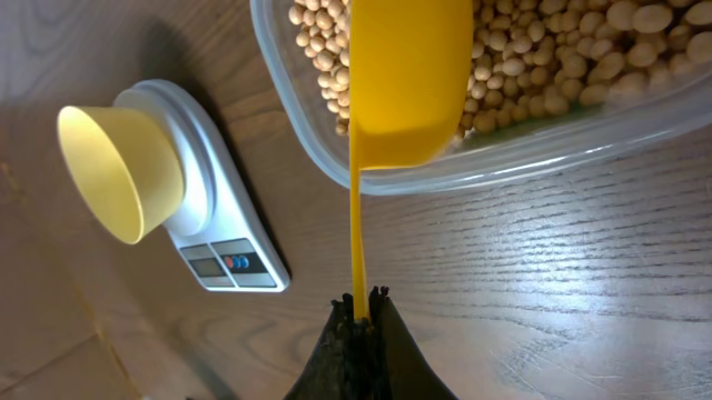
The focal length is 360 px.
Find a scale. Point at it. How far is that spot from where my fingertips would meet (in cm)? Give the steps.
Where the fingertips would meet: at (351, 330), depth: about 9.5 cm
Scale: at (214, 227), depth: about 33.9 cm
Ahead = object depth - fingertip depth = 33.9 - 9.5 = 24.4 cm
Right of the fingertips: about -13.0 cm
Down from the fingertips: about -0.8 cm
Straight-line distance = sqrt(ahead^2 + right^2 + down^2) = sqrt(24.4^2 + (-13.0)^2 + (-0.8)^2) = 27.7 cm
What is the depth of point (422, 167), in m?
0.140
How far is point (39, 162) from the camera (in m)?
0.679
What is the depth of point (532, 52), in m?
0.121
